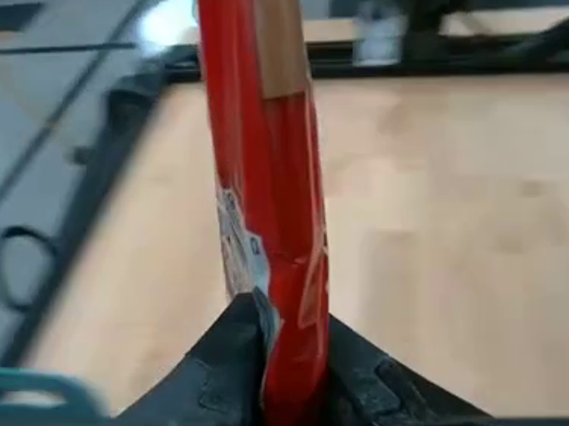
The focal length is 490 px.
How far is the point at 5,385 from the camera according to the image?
0.968ft

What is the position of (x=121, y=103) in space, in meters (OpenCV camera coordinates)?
(-0.235, -0.158, 0.692)

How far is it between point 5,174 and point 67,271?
1928 mm

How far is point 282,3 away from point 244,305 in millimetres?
53

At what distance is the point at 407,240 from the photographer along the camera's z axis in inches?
19.66

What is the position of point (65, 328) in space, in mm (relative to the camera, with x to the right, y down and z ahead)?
(-213, 113, 453)

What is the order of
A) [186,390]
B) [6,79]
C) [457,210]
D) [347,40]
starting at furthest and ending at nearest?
[6,79] → [347,40] → [457,210] → [186,390]

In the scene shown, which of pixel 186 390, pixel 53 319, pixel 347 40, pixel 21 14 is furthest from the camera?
pixel 21 14

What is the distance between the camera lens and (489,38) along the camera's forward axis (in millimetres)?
701

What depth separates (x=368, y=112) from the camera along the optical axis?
653 mm

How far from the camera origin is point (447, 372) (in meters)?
0.402

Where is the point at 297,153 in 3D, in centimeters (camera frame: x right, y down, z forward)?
(0.2, -0.9, 7.4)

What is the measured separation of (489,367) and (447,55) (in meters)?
0.450

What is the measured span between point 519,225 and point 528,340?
5.10 inches

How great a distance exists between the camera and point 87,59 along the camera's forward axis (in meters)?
2.756

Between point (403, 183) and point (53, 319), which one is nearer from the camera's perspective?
point (53, 319)

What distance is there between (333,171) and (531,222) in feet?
0.685

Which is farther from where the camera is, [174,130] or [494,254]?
[174,130]

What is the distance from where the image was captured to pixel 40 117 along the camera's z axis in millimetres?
2397

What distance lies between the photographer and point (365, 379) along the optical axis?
2.69 inches

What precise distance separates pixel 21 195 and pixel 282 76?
2.246 meters

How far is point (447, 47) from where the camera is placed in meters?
0.698

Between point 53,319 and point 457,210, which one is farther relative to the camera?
point 457,210
